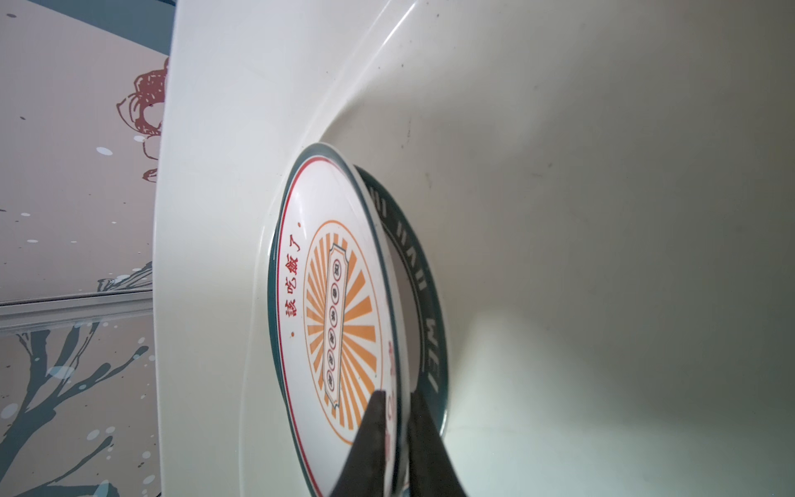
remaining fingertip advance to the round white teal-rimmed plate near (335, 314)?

65 millimetres.

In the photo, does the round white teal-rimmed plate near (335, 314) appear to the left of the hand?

Yep.

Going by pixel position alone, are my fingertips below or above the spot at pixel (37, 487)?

Above.

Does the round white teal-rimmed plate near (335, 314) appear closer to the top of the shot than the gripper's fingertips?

Yep.

